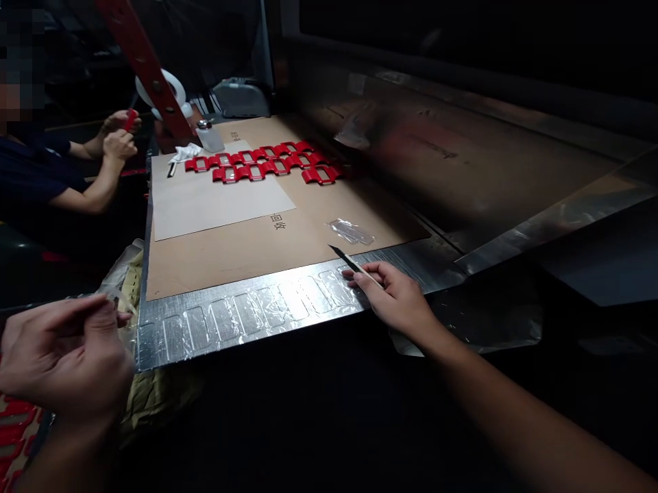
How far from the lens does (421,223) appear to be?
0.487 m

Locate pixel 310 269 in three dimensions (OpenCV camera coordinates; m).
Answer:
(-0.036, 0.054, 0.392)

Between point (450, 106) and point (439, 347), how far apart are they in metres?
0.412

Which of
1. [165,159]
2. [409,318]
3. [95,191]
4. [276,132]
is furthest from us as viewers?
[276,132]

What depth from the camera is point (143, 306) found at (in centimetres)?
31.9

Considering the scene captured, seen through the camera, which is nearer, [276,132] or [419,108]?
[419,108]

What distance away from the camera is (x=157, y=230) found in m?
0.411

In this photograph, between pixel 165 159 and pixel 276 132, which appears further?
pixel 276 132

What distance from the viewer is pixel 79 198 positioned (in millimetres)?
455

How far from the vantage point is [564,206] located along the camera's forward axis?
0.270 m

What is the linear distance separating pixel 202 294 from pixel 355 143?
52.3cm

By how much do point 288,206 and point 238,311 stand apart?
1.029 feet

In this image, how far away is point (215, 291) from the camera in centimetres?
34.4

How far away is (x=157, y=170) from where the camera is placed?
53.6 centimetres

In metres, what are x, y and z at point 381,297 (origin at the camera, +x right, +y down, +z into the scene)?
(0.062, 0.085, 0.288)

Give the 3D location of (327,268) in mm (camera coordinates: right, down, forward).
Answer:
(-5, 52, 396)

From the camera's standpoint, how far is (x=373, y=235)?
0.452 m

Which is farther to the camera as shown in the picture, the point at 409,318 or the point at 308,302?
the point at 308,302

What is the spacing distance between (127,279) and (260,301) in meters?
0.328

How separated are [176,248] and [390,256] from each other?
1.370 feet

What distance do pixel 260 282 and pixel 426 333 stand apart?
0.249m

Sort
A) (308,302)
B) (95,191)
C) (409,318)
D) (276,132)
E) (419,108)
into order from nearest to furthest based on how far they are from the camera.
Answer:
(409,318) → (308,302) → (419,108) → (95,191) → (276,132)

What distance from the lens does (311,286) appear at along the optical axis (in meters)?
0.368
